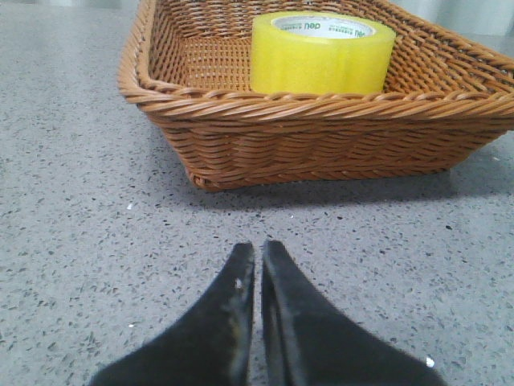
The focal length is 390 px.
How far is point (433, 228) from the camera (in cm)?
22.0
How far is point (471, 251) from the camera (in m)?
0.207
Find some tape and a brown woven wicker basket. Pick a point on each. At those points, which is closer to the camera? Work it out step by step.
Tape: at (316, 52), depth: about 27.6 cm
Brown woven wicker basket: at (445, 104), depth: about 19.1 cm
Depths: 19.1 < 27.6
Closer: brown woven wicker basket
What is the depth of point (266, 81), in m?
0.307
